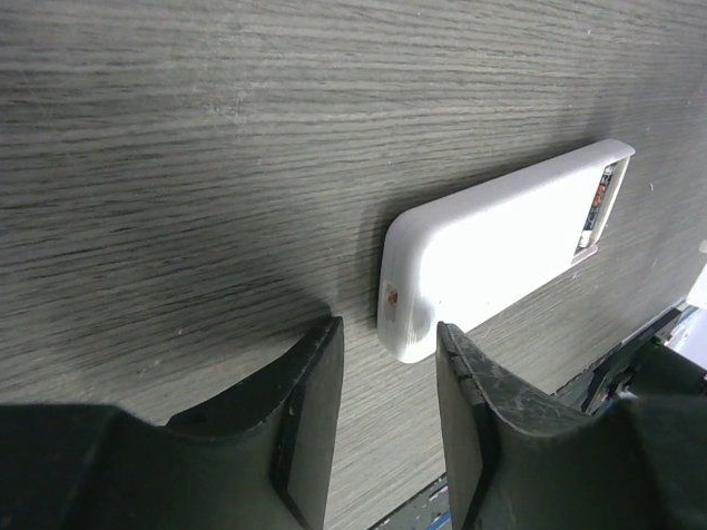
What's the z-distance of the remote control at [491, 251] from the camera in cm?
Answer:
15.4
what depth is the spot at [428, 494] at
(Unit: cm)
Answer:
29.5
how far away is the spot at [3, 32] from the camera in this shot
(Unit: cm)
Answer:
7.2
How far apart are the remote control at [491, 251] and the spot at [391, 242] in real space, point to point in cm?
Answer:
3.7
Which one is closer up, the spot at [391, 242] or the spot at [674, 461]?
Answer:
spot at [674, 461]
